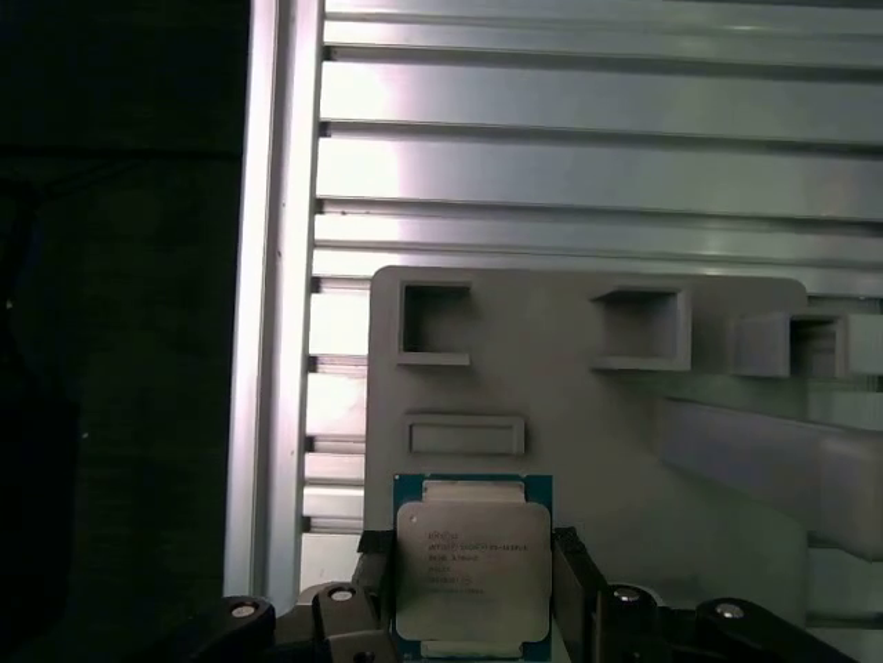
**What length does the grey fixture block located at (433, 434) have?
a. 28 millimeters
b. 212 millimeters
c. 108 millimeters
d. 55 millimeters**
d

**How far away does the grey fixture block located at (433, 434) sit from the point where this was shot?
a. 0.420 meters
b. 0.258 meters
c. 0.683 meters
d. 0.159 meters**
b

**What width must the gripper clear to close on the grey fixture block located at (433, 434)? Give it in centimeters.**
1.8 centimeters.

